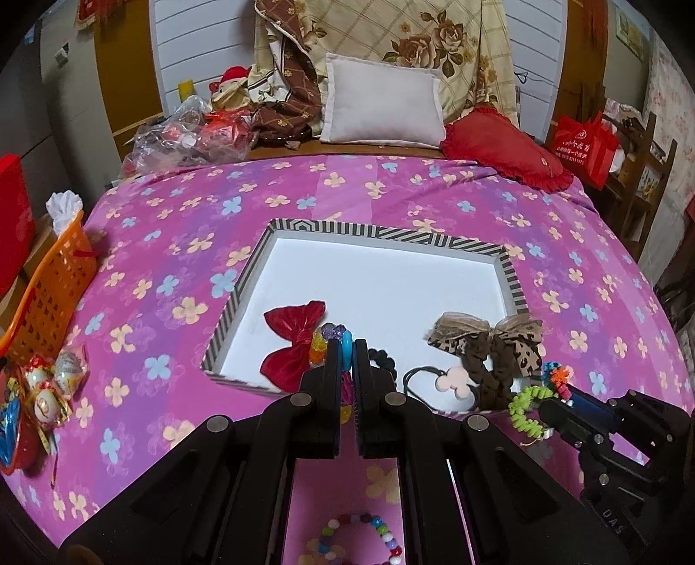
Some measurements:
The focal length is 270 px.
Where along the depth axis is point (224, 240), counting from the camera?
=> 15.3 in
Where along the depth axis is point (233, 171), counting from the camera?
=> 22.0 in
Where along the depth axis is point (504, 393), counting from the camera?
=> 8.2 in
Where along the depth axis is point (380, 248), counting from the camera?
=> 14.3 in
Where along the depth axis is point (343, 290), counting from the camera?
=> 12.5 in
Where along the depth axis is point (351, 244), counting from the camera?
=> 14.4 in
